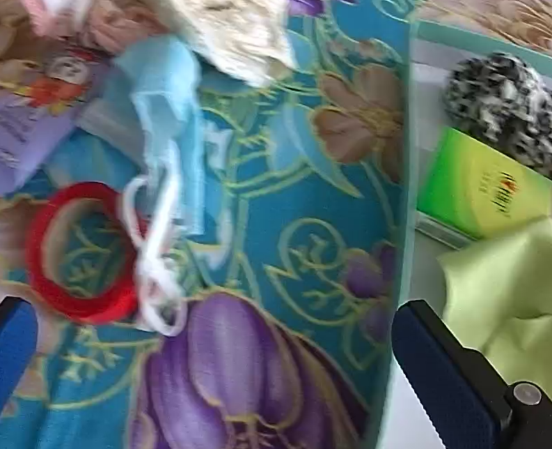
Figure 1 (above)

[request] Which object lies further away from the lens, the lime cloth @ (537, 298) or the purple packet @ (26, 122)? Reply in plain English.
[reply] The purple packet lies farther out.
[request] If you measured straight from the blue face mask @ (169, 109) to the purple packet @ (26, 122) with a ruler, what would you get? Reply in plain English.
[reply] 9.2 cm or so.
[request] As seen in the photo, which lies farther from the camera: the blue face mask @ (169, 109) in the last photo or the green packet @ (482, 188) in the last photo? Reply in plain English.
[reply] That would be the green packet.
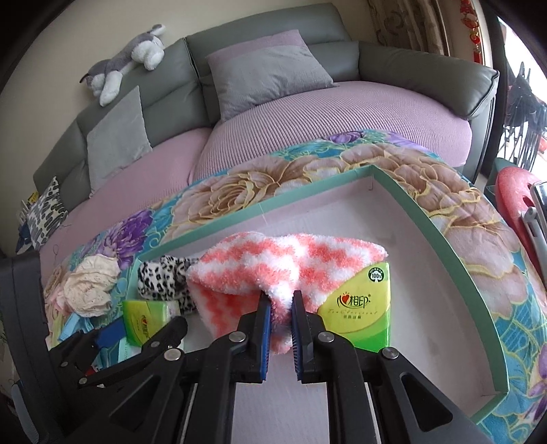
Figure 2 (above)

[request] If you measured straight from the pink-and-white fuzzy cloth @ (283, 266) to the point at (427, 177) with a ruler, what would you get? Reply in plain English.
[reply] I get 20.4 cm.
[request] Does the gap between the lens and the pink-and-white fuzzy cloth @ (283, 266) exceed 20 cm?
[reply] no
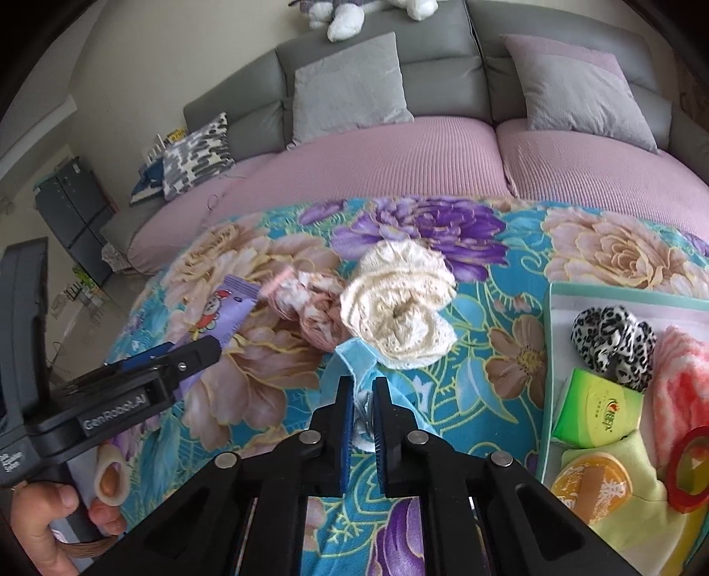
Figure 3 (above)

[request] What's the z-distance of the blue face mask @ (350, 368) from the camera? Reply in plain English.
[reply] It's about 12.3 cm away.
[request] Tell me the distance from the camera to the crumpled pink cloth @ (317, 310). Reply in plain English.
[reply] Looks like 22.1 cm.
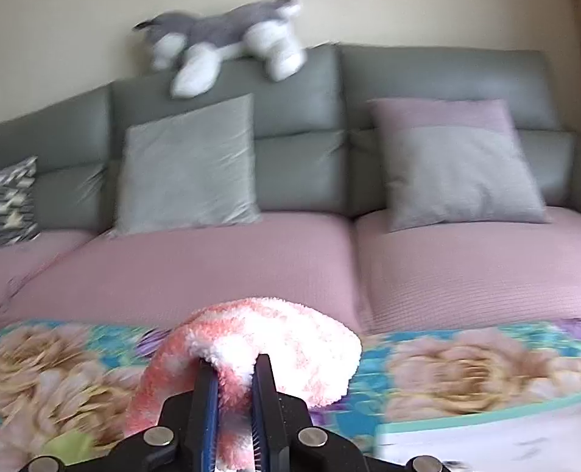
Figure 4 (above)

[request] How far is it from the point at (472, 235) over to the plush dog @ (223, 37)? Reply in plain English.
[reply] 94.6 cm or so.
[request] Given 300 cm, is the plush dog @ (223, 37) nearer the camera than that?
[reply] yes
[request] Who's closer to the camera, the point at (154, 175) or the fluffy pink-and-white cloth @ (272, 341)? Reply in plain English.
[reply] Closer: the fluffy pink-and-white cloth @ (272, 341)
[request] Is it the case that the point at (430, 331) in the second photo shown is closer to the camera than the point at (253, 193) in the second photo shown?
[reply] yes
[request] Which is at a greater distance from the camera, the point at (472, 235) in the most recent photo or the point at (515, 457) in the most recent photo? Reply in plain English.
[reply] The point at (472, 235) in the most recent photo is deeper.
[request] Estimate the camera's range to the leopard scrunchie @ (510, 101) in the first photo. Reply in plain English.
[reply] Its depth is about 16.8 cm.
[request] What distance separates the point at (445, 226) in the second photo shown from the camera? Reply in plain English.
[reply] I'd estimate 14.3 cm.
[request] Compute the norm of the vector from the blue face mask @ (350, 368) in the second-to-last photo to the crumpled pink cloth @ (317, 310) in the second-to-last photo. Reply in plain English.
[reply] roughly 10.6 cm
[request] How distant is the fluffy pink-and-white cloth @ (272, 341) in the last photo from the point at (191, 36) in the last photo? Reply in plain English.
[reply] It's about 127.9 cm.
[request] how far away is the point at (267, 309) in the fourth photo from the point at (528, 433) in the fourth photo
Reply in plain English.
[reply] About 32.8 cm, straight-line.
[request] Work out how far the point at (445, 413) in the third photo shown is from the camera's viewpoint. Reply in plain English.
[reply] It's about 16.9 cm away.
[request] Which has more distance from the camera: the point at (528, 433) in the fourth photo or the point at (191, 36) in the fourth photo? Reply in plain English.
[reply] The point at (191, 36) in the fourth photo, it's more distant.
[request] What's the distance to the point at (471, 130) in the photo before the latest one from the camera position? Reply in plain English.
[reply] I'd estimate 52.7 cm.
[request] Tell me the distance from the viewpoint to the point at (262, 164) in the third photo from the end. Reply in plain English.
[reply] 31.8 cm from the camera.
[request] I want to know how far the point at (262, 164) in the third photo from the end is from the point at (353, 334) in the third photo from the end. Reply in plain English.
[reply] Just about 28.1 cm.
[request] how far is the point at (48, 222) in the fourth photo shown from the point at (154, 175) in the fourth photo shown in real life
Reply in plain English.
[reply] Close to 52.8 cm.
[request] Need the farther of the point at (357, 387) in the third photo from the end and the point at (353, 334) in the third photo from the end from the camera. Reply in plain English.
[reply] The point at (353, 334) in the third photo from the end, it's more distant.
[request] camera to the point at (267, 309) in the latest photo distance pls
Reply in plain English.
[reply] Around 12.9 cm.
